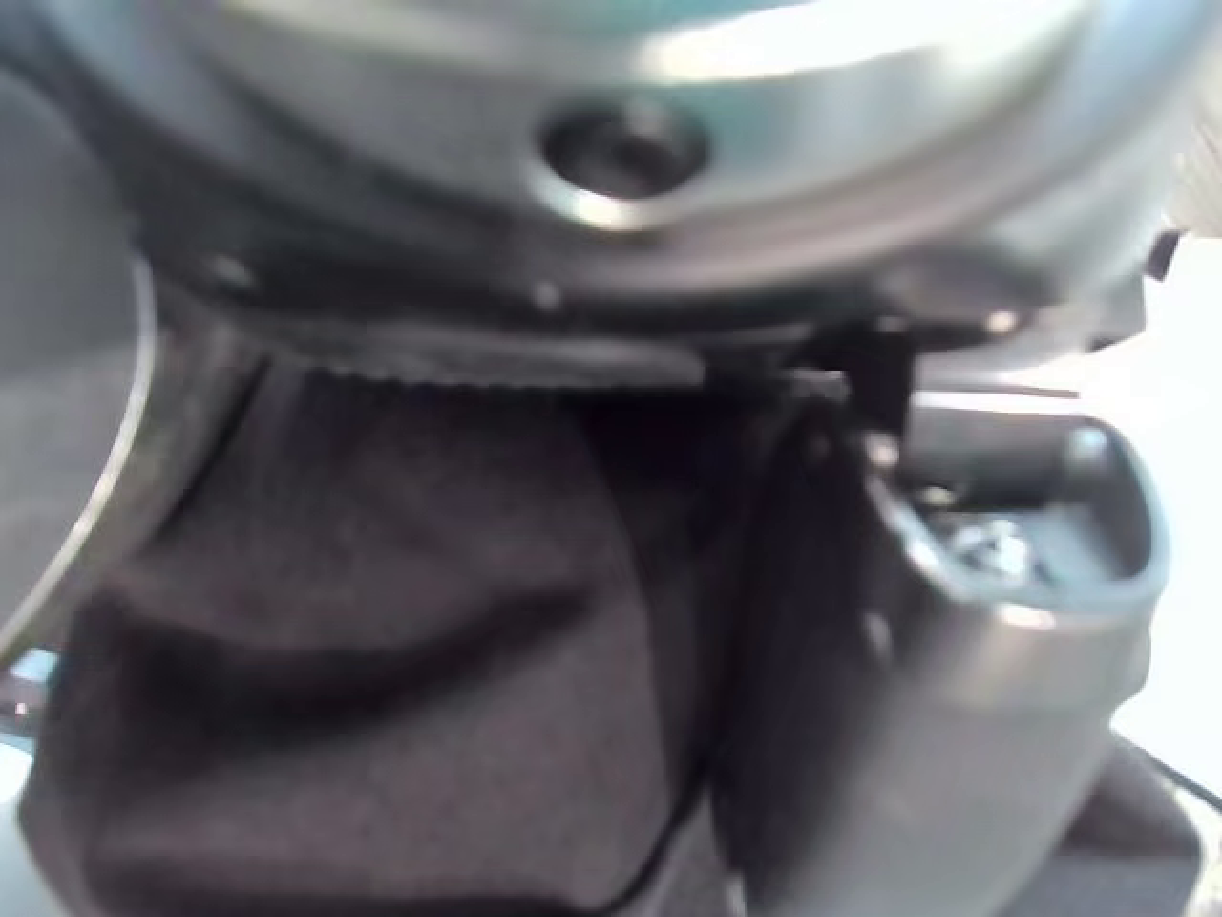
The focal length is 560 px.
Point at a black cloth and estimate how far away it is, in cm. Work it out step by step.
Position in the image: (455, 746)
Endpoints: (73, 635), (721, 678)
Apparent span = √((721 − 73)² + (678 − 635)²) = 649 px
Real span ≈ 9.4 cm
Distance = focal length × real span / apparent span = 560 × 9.4 / 649 = 8.1 cm
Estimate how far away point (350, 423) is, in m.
0.088
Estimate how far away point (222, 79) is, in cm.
3.9
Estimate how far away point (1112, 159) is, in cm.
4.4
